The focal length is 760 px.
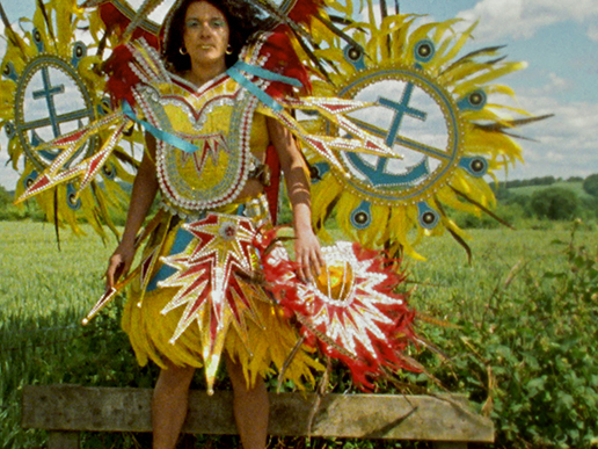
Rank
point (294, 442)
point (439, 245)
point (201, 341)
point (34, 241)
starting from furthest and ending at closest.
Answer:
point (439, 245), point (34, 241), point (294, 442), point (201, 341)

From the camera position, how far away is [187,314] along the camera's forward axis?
240cm

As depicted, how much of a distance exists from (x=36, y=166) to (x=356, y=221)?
135 centimetres

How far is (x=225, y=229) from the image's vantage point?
2.50 metres

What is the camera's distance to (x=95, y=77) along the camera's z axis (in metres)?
3.01

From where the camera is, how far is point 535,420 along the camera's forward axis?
3224mm

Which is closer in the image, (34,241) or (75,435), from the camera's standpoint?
(75,435)

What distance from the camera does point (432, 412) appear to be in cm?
283

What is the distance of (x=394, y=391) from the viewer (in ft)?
10.1

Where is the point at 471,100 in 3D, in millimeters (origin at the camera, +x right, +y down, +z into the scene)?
(598, -435, 2740)

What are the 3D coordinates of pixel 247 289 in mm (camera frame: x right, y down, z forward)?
(-170, 212, 2487)

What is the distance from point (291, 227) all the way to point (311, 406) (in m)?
0.66

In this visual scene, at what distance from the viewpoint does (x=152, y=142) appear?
2.72 m

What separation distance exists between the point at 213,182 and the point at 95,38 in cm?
98

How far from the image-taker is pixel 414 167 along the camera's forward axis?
273 cm

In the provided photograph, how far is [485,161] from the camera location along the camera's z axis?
2741 millimetres

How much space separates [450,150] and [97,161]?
123cm

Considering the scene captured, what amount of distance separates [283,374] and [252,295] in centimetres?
27

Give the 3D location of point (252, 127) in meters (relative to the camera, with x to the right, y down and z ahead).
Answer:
(-0.16, -0.33, 2.55)

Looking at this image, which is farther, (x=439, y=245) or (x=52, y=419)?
(x=439, y=245)

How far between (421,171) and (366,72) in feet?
1.33

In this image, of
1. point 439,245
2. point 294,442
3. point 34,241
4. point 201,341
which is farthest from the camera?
point 439,245
